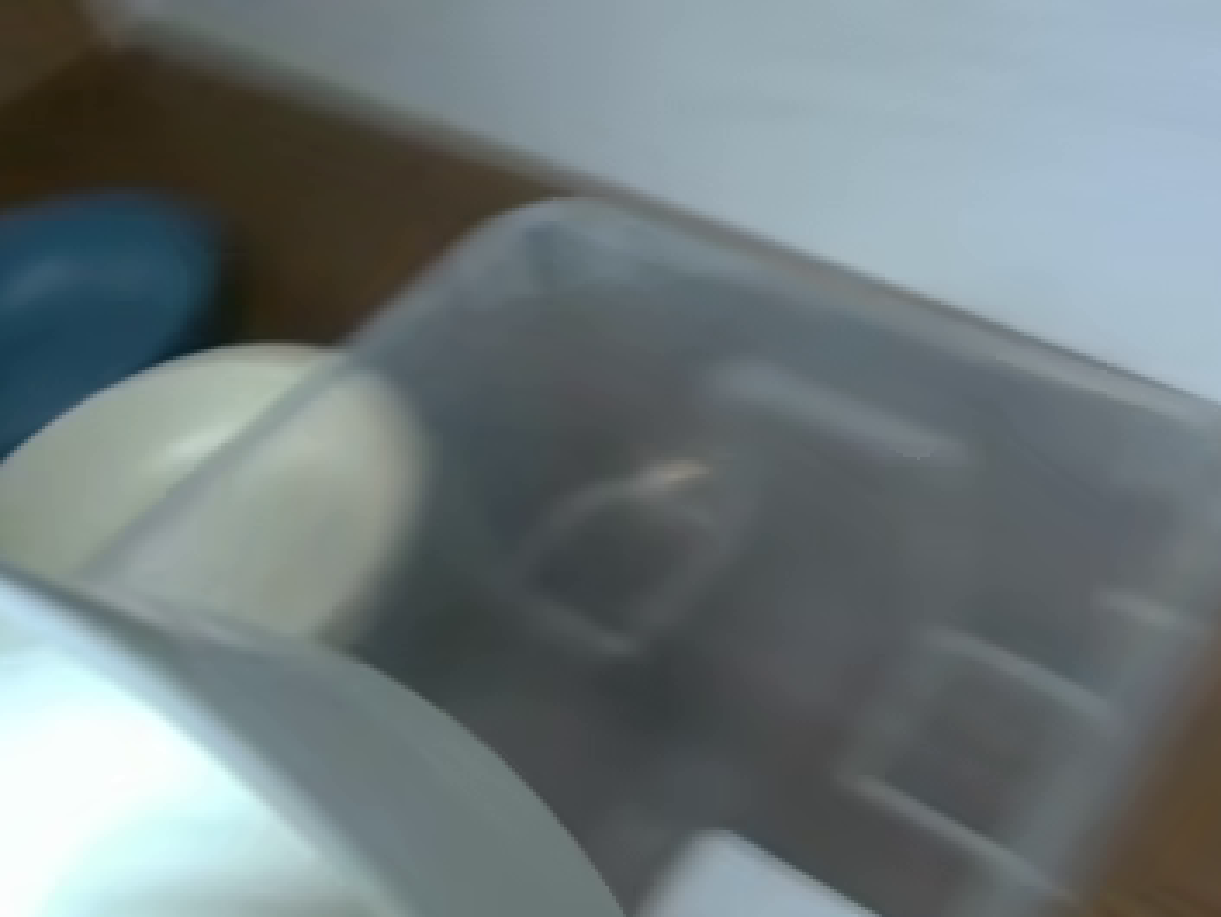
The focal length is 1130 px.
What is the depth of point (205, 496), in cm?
36.5
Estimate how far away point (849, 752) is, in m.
0.414
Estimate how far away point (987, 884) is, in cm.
37.7
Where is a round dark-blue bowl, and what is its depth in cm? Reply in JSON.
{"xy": [67, 292], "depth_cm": 66.1}
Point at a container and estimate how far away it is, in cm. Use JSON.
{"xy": [845, 555], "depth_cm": 47.2}
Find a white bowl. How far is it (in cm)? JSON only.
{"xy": [274, 551], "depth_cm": 51.9}
